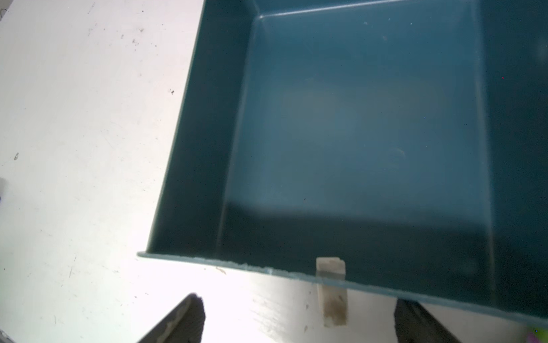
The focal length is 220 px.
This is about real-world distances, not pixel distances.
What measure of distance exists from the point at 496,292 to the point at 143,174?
26.8 cm

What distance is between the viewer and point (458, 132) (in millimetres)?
136

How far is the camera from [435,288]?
4.78 inches

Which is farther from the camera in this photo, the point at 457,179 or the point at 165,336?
the point at 457,179

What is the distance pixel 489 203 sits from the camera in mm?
121

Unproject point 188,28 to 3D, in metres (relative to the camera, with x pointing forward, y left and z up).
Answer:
(0.249, 0.088, 0.139)

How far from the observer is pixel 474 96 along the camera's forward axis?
138 mm

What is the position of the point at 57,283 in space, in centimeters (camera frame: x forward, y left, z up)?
(21.1, 18.8, -9.1)

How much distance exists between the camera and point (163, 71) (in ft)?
0.796

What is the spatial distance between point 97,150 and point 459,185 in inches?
12.26

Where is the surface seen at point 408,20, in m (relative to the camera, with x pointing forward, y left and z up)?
(0.165, -0.103, 0.106)

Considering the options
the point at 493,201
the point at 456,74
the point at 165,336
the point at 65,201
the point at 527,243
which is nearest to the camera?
the point at 165,336

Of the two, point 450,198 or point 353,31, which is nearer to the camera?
point 450,198

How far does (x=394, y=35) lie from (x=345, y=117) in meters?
0.071

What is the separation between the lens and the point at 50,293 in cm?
21.0

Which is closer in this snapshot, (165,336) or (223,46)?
(165,336)

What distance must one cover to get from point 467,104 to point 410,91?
0.117ft

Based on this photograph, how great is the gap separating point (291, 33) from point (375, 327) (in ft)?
0.695

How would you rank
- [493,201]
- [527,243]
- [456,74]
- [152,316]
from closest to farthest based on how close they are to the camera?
[527,243], [493,201], [456,74], [152,316]

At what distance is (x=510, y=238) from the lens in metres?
0.107

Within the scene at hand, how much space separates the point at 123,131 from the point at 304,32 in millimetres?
194

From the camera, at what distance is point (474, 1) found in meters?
0.152

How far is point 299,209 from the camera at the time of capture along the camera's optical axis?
0.155 meters
